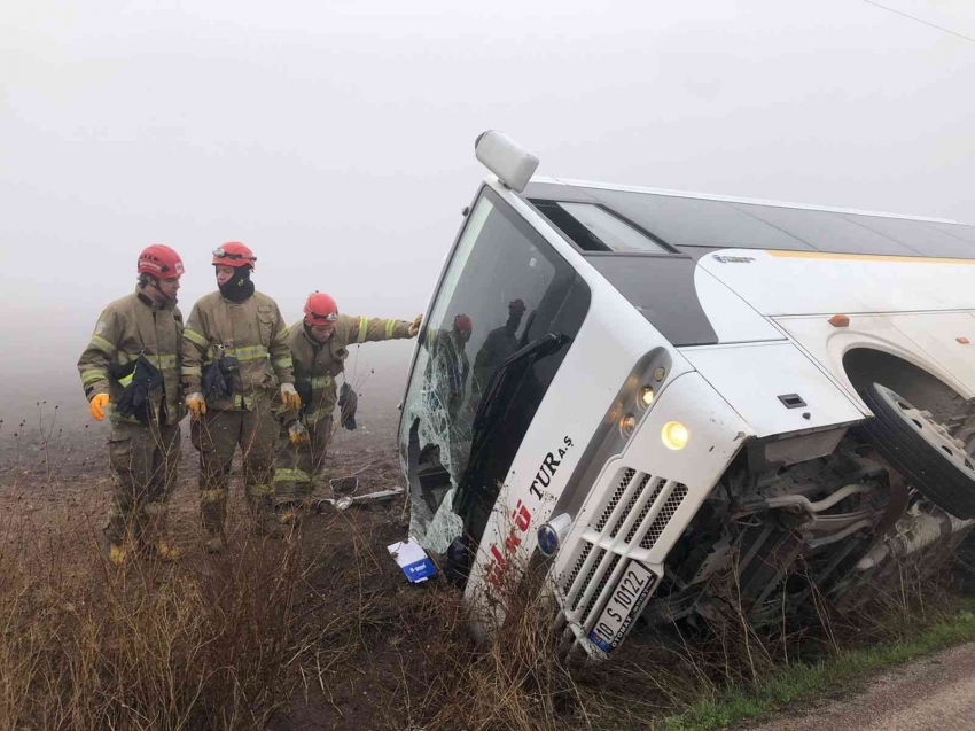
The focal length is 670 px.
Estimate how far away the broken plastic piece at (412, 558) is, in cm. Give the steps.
Edges: (399, 541), (427, 580)
Real size ~ 25.5 cm
Size in the image = sqrt((427 - 399)**2 + (580 - 541)**2) = 48 px
Depth = focal length * real size / size in the image = 670 * 25.5 / 48 = 355.9 cm
